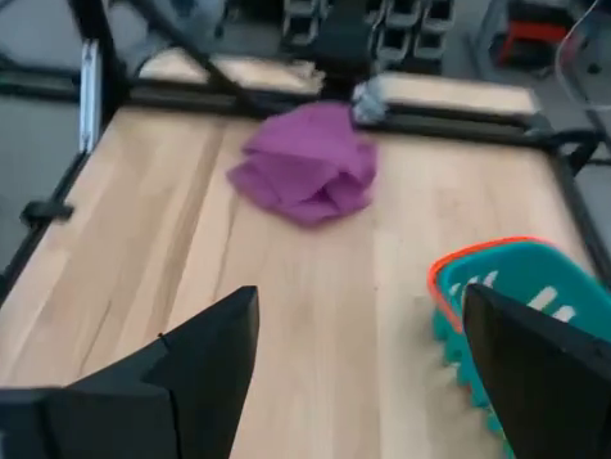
### Tell me whether the surface at x=363, y=73 is closer to the camera than the surface at x=560, y=108. Answer yes or no.
yes

### Roughly how far is the surface at x=533, y=158 from the surface at x=560, y=108 in the actual scene?
2062 millimeters

### What depth would a depth sensor at the camera report for the surface at x=381, y=300?
500 millimeters

### Camera-to-surface at x=533, y=158 range?
687 millimeters

### does the surface at x=496, y=160 sit closer to the lens than the surface at x=239, y=28 does
Answer yes or no.
yes

